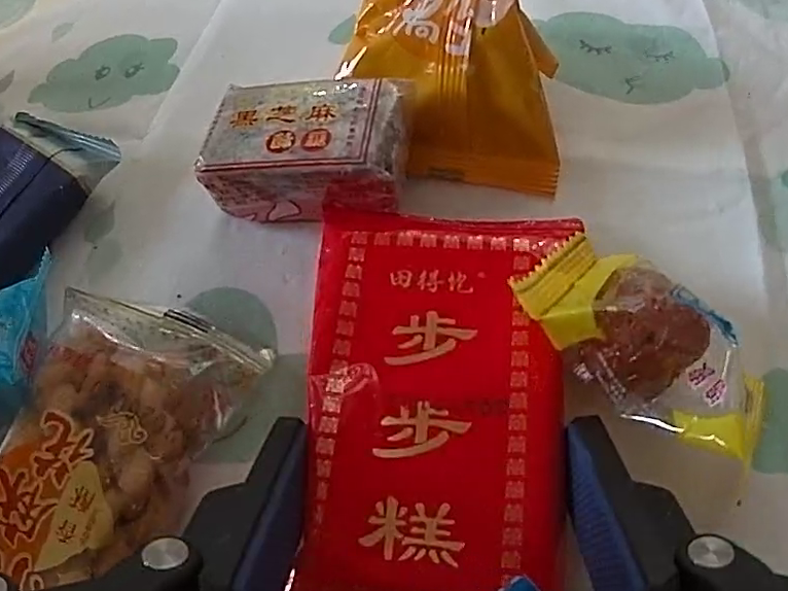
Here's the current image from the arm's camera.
If the robot finishes with the red packet at pixel 437,468 and moves on to the yellow-edged packet at pixel 638,334, is its sideways motion in the image to the right or left?
right
Does a leftward nudge carry the yellow-edged packet at pixel 638,334 toward the centre or away from the centre of the image?
toward the centre
